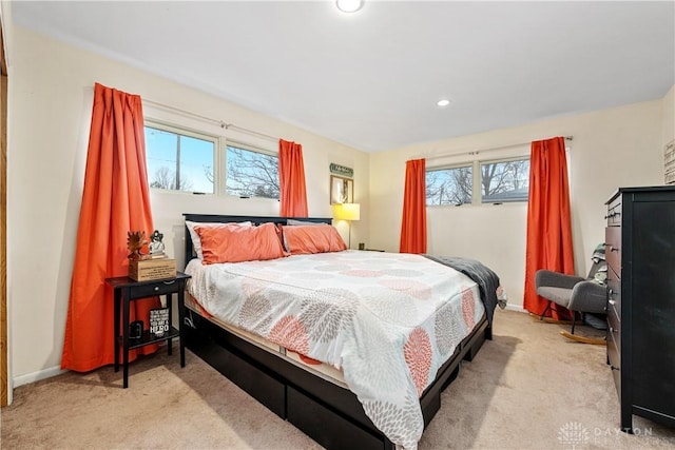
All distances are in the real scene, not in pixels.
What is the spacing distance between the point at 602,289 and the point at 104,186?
4.32 meters

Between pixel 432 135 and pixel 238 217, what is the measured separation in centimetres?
303

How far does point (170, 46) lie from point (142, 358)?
2.51 m

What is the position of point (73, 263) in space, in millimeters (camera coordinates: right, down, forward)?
(-2000, 295, 2148)

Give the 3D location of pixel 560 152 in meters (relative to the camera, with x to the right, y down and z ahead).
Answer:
(2.70, -0.88, 3.44)

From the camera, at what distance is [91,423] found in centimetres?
159

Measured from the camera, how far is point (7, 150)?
1733 mm

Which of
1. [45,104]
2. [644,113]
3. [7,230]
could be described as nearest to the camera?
[7,230]

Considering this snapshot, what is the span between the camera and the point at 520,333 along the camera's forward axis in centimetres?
295

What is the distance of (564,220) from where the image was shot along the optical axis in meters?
3.37

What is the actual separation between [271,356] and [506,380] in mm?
1673

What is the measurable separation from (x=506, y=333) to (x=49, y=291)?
13.1 feet

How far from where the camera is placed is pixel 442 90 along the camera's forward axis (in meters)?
2.86

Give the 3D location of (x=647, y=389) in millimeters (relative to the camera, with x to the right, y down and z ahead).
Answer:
(1591, 846, 1459)

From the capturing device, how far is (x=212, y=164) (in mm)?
3094

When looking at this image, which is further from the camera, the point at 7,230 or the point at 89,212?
the point at 89,212

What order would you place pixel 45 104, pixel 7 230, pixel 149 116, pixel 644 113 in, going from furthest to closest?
pixel 644 113 > pixel 149 116 > pixel 45 104 > pixel 7 230

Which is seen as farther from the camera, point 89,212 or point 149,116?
point 149,116

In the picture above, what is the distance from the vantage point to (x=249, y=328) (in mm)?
1732

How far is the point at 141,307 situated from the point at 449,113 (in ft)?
12.3

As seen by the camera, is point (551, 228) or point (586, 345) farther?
point (551, 228)

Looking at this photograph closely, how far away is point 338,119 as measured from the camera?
3.70 meters

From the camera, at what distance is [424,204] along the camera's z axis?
454 centimetres
